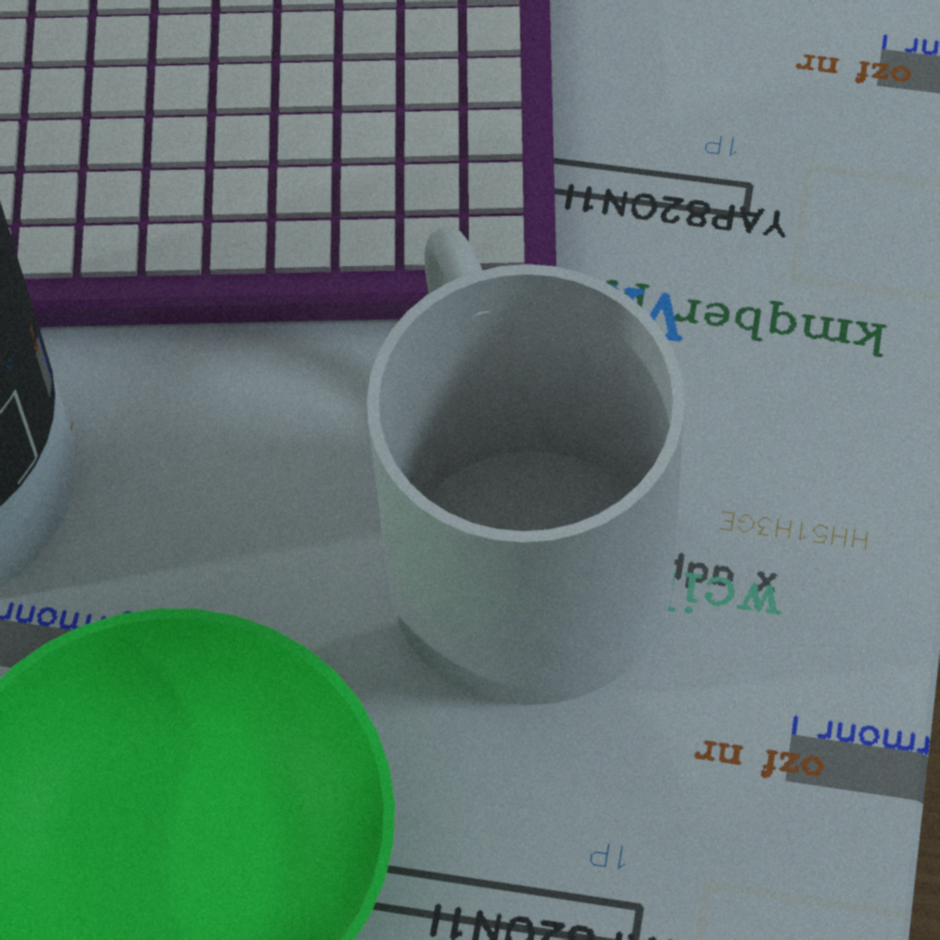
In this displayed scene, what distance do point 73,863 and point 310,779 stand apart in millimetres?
67

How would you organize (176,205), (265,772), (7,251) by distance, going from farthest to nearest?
(176,205) > (265,772) > (7,251)

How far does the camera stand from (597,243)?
2.975ft

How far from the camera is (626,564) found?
2.557ft

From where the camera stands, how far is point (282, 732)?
824mm

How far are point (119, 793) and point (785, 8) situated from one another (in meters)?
0.326

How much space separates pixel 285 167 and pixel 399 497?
0.576ft

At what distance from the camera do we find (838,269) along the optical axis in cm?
90.0

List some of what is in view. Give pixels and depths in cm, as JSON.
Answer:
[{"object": "mug", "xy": [526, 450], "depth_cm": 86.9}]

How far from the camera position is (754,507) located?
34.01 inches

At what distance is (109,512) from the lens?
869 millimetres

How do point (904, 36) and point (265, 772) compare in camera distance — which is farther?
point (904, 36)

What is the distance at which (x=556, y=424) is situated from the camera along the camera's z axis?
854 mm

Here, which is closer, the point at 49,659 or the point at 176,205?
the point at 49,659

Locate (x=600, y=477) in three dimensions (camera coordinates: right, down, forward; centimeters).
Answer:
(3.7, 0.2, 86.5)

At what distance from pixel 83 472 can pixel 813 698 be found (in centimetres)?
22.0

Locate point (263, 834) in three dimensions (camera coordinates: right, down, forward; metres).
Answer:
(-0.056, 0.098, 0.817)

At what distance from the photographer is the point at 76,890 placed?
812 millimetres
